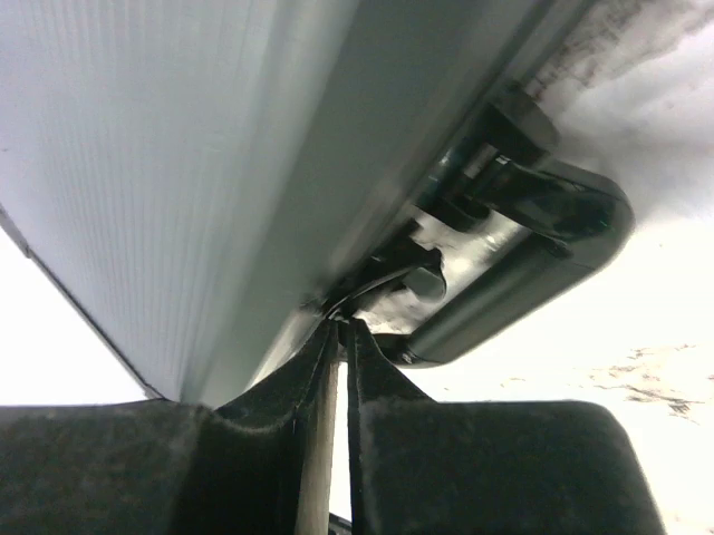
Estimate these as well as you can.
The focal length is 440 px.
The image puts the surface at (637, 262) at a depth of 14 cm.
The range from the camera to the surface at (587, 125) is 13 cm.
The surface at (427, 268) lies at a distance from the surface at (637, 262) of about 7 cm.
The depth of the surface at (681, 372) is 15 cm.
Comparing the surface at (427, 268) with the surface at (621, 158), the nearer to the camera is the surface at (621, 158).
Of the surface at (598, 151) and the surface at (291, 518), the lower depth value goes to the surface at (291, 518).
